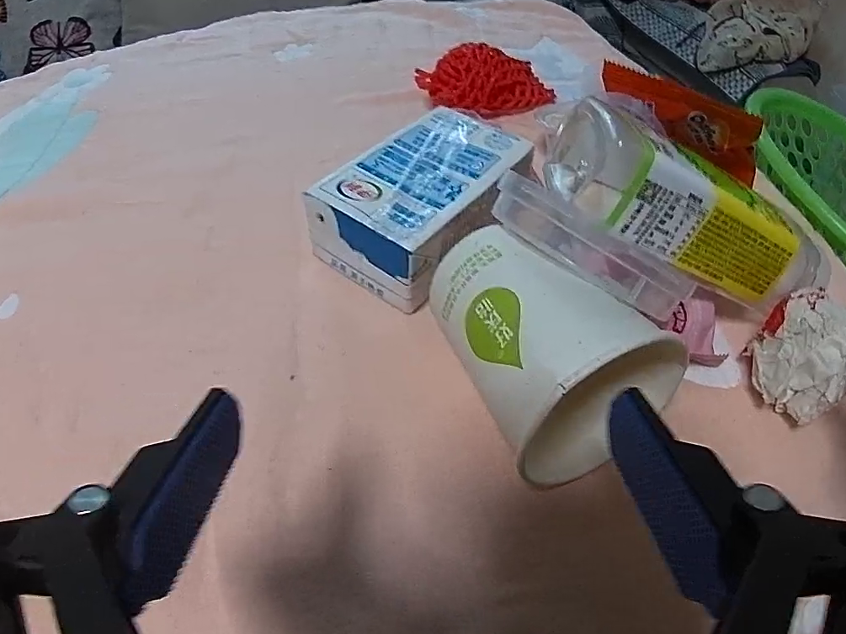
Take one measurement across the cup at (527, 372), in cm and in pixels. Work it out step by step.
True size ≈ 5.4 cm
Endpoints: (496, 422), (586, 281)
Size in pixels = √((586 − 496)² + (422 − 281)²) = 167 px
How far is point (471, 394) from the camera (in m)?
0.203
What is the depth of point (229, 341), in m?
0.221
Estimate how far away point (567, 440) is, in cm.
18.3
